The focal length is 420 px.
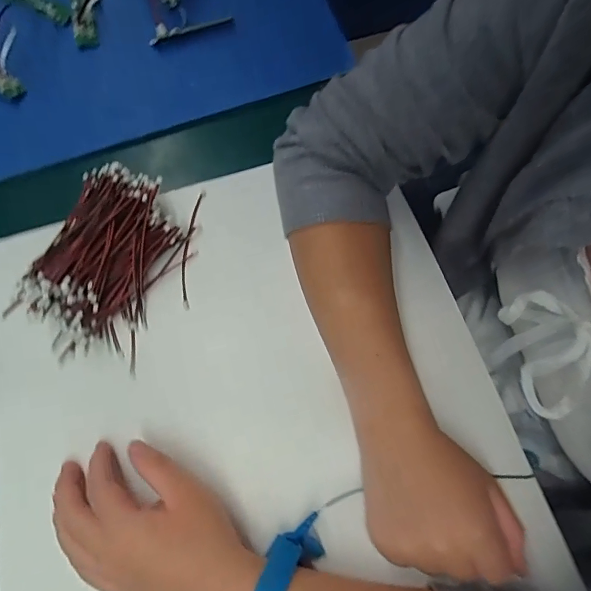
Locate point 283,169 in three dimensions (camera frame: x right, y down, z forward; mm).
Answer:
(-9, -95, 315)

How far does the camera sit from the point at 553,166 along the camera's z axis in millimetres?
221

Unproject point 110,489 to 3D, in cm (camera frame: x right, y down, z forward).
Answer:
(-12.2, 12.7, 27.4)

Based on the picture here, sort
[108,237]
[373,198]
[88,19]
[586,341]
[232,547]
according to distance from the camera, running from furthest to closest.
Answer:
1. [88,19]
2. [108,237]
3. [373,198]
4. [232,547]
5. [586,341]

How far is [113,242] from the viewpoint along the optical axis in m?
0.333

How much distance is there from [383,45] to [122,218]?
229 millimetres

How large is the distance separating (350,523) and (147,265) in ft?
0.829

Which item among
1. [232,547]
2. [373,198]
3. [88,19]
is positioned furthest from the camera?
[88,19]

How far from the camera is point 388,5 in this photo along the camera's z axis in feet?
3.067

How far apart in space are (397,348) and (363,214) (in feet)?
0.316

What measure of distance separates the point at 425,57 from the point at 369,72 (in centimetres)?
3.7

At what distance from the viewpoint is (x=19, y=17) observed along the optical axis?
402 mm

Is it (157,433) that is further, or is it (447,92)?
(157,433)

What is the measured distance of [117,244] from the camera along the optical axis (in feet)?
1.096

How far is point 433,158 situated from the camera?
0.286 meters

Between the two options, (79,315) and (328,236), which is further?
(79,315)

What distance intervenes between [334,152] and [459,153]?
0.274 feet

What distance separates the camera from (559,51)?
0.654ft

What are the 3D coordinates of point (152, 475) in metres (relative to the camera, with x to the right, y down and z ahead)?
(-0.094, 0.119, 0.275)

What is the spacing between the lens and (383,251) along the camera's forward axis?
0.304 meters

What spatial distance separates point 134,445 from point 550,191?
0.992 feet

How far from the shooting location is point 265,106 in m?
0.404
